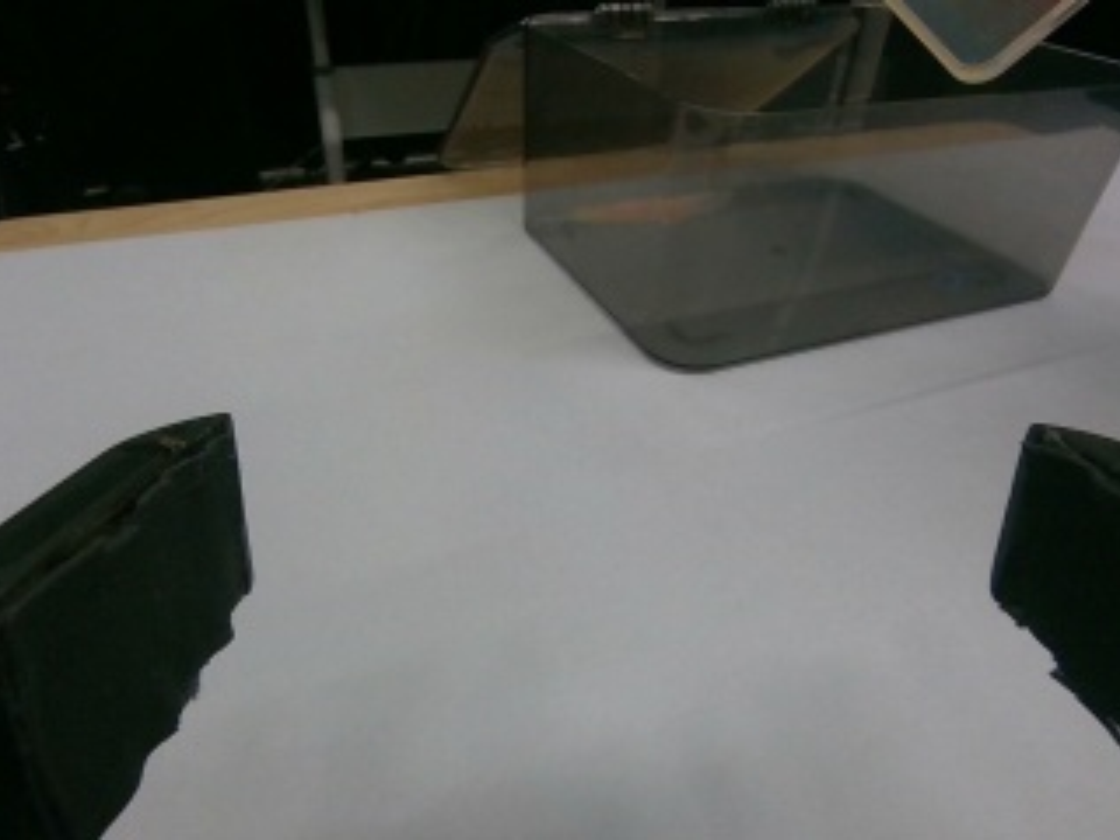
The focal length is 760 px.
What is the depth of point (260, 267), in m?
0.355
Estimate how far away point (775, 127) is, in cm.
24.5
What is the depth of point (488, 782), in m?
0.167
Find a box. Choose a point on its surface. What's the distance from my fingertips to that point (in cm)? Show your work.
Where the fingertips would meet: pixel (614, 471), depth ≈ 11.4 cm
Box: pixel (792, 197), depth ≈ 26.5 cm
Forward = object depth - fingertip depth = 26.5 - 11.4 = 15.1 cm
Right of the fingertips ≈ 7.5 cm
Down from the fingertips ≈ -8.6 cm
Total distance = sqrt(forward^2 + right^2 + down^2) = sqrt(15.1^2 + 7.5^2 + (-8.6)^2) = 18.9 cm
